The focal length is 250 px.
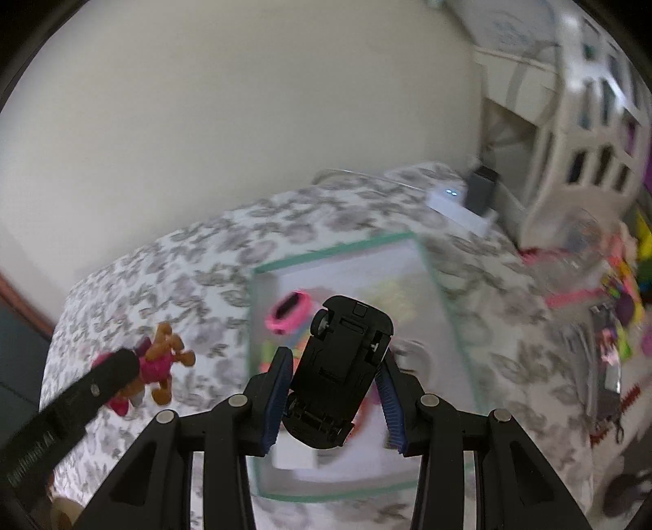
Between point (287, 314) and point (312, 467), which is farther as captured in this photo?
point (287, 314)

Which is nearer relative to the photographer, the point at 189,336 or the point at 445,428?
the point at 445,428

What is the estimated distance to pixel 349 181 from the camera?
1.543 ft

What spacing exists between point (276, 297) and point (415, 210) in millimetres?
264

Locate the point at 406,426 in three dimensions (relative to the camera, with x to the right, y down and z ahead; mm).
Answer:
(24, 44, 69)

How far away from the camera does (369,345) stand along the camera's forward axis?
101 mm

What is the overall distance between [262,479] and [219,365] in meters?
0.158

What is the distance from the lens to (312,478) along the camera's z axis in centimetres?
20.4

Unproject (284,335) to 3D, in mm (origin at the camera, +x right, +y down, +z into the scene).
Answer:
(-57, 60, 304)

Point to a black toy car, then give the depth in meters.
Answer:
(340, 369), 0.099 meters

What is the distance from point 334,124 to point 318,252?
0.284 m

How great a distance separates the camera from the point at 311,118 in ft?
1.324

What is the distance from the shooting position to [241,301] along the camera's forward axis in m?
0.351

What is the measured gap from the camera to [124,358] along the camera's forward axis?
101mm

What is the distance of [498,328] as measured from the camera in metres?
0.253

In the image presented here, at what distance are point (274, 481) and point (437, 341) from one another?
239mm

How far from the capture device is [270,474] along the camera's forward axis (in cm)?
21.1

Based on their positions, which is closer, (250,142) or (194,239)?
(250,142)

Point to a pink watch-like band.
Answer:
(289,312)
